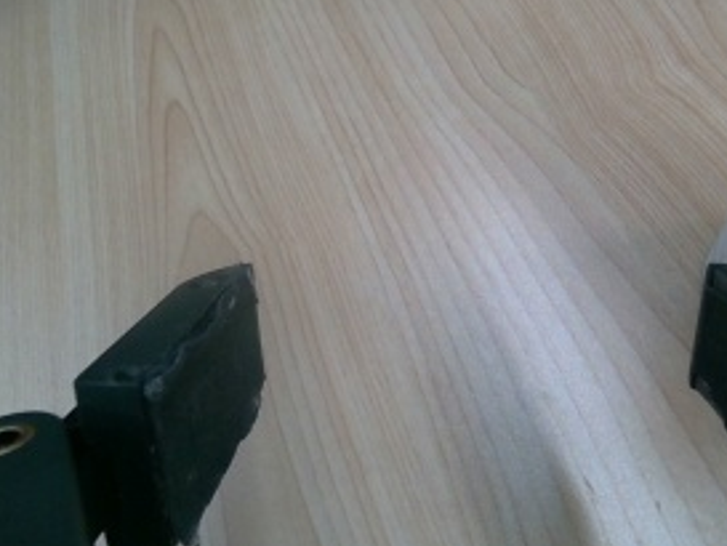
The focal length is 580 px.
Judging by eye, the point at 504,1 is 24.4 centimeters from the camera.
The range from the camera to the point at 17,363 is 19.0 centimeters.
The point at 174,217 is farther from the camera than the point at 677,211 by 3.0 centimeters.
Measured from the camera, the point at 592,97 is 21.0 centimeters away.
distance from the point at 677,211 to the point at 592,97 is roughly 5.8 centimeters
The camera's distance to the point at 49,70 is greater than its distance to the point at 131,400 by 19.5 centimeters.
